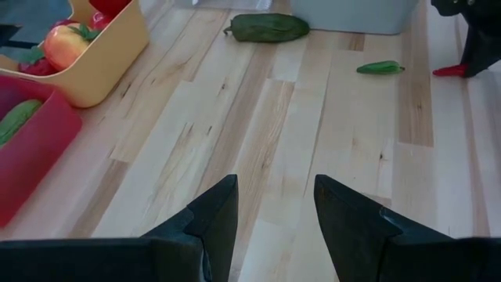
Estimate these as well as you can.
[request] How far to the left or right of where the gripper is pointing is the small red pepper near (456,70) (centimeters)?
[reply] 25.9 centimetres right to line up with the small red pepper near (456,70).
[request] How far in the gripper's pointing direction does the small red pepper near (456,70) lie beyond the fingertips (centimeters)?
[reply] 24.9 centimetres forward.
[request] In the wrist cam view, is the small red pepper near (456,70) up or down from where the gripper points, and by how much (centimeters)?
[reply] It's 3.3 centimetres up.
